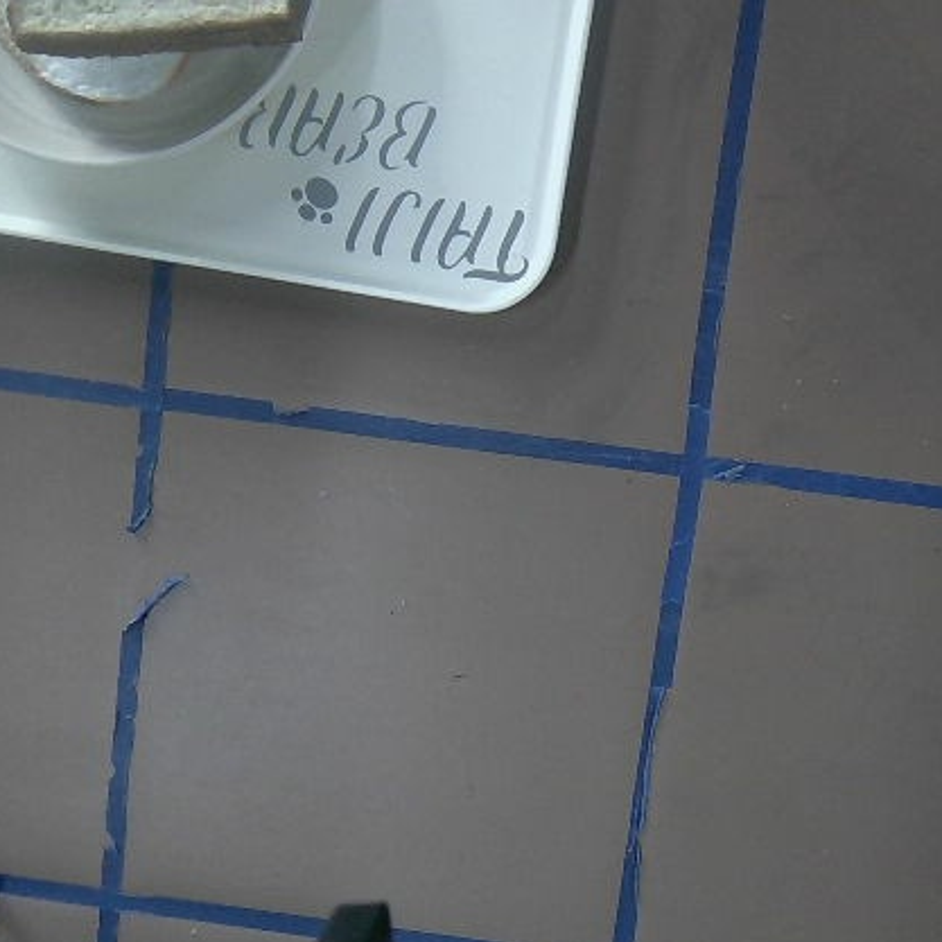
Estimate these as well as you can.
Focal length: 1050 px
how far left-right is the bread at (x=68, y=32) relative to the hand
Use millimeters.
My estimate is 228 mm to the left.

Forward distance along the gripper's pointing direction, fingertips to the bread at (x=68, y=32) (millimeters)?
Looks like 268 mm.

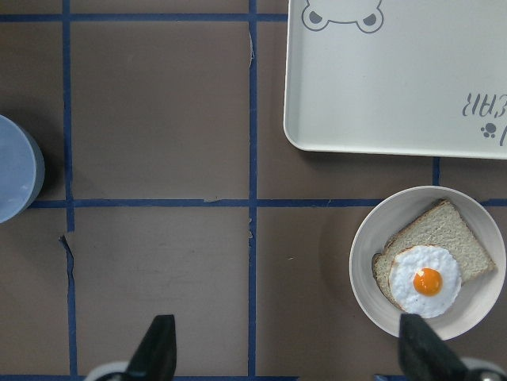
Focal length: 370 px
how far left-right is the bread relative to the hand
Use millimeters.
My estimate is 218 mm to the right.

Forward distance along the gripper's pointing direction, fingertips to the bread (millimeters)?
Looks like 304 mm.

